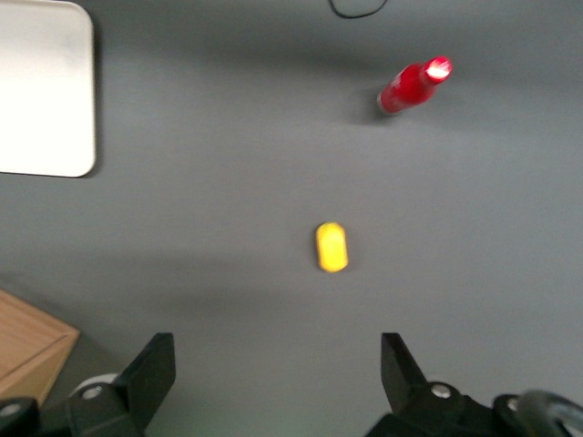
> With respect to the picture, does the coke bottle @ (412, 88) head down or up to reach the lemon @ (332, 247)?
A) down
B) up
A)
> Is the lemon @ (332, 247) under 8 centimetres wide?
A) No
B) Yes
B)
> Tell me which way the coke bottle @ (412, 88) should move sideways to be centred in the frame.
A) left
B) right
A)
